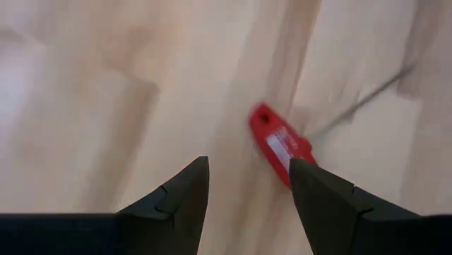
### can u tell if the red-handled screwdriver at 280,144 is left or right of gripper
right

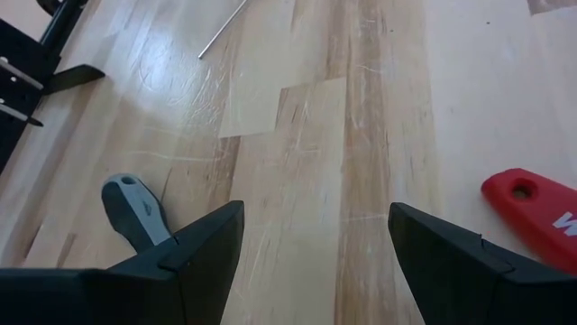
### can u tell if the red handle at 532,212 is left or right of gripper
right

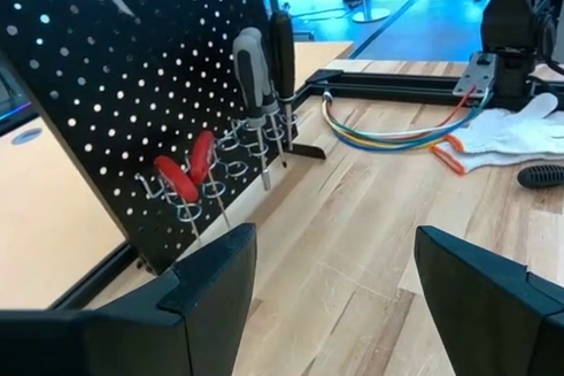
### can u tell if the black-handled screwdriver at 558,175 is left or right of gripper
right

